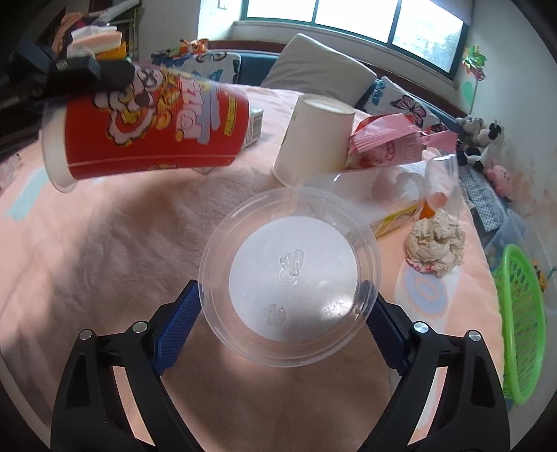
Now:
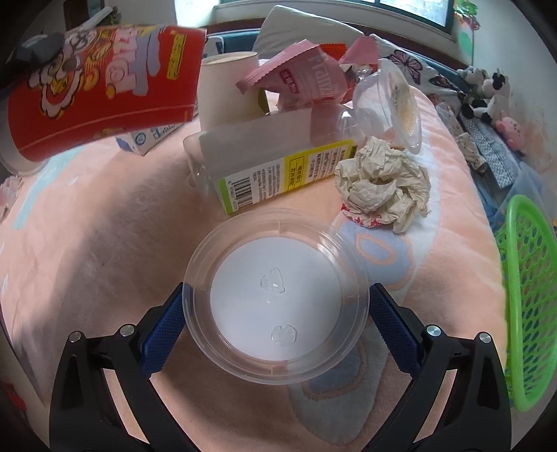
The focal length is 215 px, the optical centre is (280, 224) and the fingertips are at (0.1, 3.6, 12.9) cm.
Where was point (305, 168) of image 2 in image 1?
[389, 223]
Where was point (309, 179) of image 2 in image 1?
[385, 230]
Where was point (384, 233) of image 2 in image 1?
[431, 276]
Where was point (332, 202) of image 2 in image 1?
[399, 251]
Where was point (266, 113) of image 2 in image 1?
[346, 164]
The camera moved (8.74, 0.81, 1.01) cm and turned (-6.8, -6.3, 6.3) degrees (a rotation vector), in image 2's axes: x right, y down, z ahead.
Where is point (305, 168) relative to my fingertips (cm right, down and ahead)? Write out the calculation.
Match in image 1: (389, 223)
Lens distortion: too large to triangulate
Depth by eye ≈ 13.8 cm
Right of the camera = (x - centre x) · depth / focal length = (305 - 280) · 13.8 / 215 = 1.6 cm
Down from the camera = (y - centre y) · depth / focal length = (168 - 224) · 13.8 / 215 = -3.6 cm
Offset = (right, down, depth) - fingertips = (1.6, -3.6, 13.8) - (0.1, 3.6, 12.9) = (1.5, -7.2, 0.9) cm
Between the fingers? no
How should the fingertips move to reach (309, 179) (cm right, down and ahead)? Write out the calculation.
Match in image 1: (385, 230)
Lens distortion: too large to triangulate
Depth by eye ≈ 15.0 cm
Right of the camera = (x - centre x) · depth / focal length = (309 - 280) · 15.0 / 215 = 2.0 cm
Down from the camera = (y - centre y) · depth / focal length = (179 - 224) · 15.0 / 215 = -3.1 cm
Offset = (right, down, depth) - fingertips = (2.0, -3.1, 15.0) - (0.1, 3.6, 12.9) = (1.9, -6.7, 2.1) cm
Between the fingers? no
